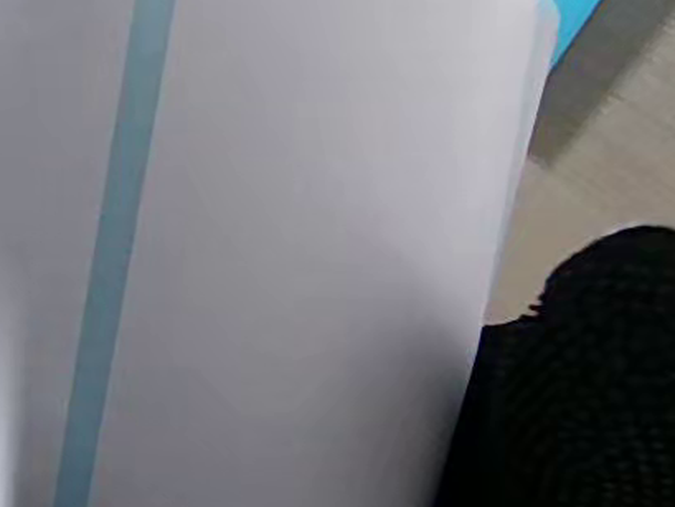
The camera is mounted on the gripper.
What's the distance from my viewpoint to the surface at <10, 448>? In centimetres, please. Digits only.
8.0
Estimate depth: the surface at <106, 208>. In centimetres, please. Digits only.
7.9
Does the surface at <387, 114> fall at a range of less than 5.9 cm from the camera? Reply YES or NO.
NO
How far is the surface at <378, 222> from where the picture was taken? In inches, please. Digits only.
3.5
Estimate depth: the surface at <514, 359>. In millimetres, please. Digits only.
95
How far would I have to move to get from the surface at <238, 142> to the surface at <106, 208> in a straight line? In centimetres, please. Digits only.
1.3
